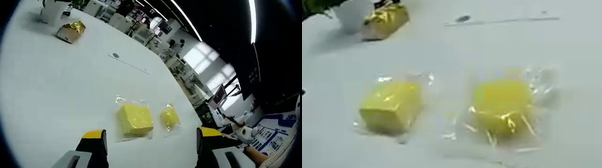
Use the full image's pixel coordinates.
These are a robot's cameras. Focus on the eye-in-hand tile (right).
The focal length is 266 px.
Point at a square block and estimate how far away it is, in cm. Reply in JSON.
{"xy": [390, 105], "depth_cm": 39.0}
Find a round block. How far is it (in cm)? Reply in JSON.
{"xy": [503, 105], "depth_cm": 31.6}
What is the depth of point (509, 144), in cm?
31.3
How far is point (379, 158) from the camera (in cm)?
36.8
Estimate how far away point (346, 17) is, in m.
0.88
